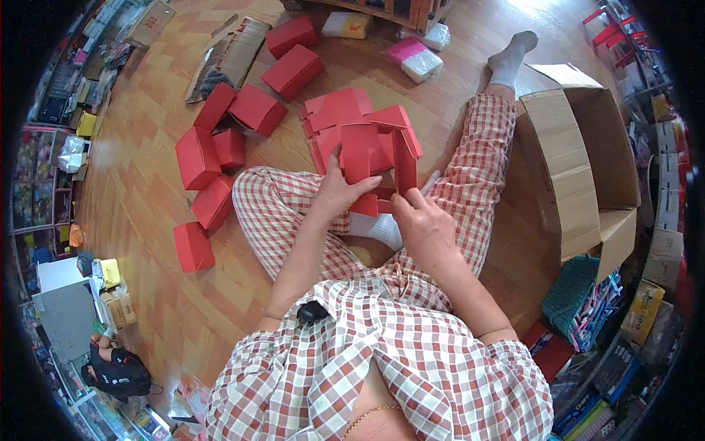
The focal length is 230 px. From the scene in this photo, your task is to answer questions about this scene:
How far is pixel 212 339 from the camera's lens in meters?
0.669

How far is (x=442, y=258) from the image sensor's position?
11.09 inches

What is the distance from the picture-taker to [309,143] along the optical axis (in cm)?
57.0

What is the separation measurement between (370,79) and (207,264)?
78.6 cm

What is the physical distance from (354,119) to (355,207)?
11.46 inches

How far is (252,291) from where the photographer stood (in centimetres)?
63.6

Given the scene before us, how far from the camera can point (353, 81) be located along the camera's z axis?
0.546m

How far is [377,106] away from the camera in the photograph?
546 mm

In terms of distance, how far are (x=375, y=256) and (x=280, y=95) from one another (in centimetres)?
53.9

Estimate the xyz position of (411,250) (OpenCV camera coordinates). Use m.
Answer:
(0.074, 0.036, 0.295)

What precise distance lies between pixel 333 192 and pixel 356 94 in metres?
0.359

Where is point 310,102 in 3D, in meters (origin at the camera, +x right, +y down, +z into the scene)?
(-0.123, -0.331, 0.546)

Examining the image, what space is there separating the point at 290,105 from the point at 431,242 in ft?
1.814

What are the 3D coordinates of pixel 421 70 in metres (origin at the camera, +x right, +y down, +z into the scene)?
(0.176, -0.408, 0.482)

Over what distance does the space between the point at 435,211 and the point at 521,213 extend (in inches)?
17.94

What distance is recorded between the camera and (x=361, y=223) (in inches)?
20.20

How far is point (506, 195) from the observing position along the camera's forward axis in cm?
55.6

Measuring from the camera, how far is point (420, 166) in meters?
0.548
